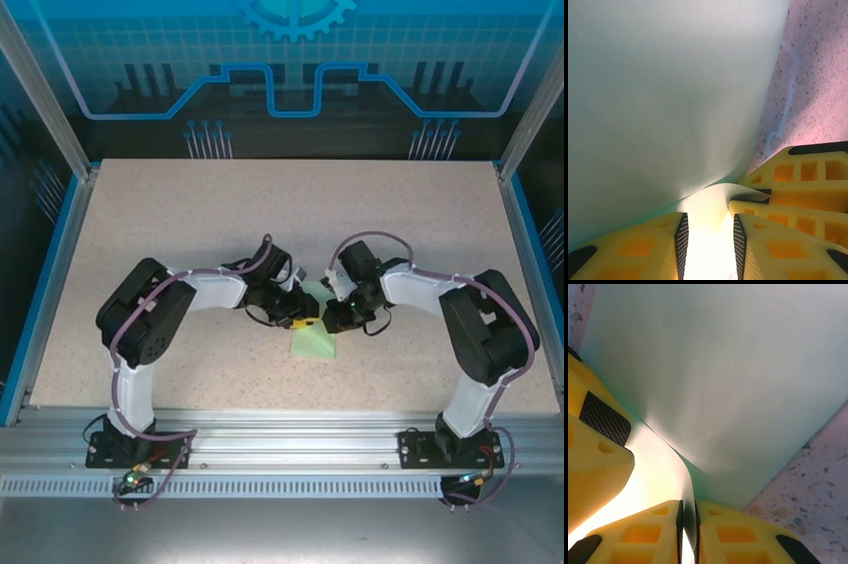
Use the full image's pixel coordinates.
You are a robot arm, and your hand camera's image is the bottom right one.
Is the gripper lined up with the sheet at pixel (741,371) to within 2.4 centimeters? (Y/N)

N

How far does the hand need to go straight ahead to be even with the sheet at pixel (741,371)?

0.7 centimeters

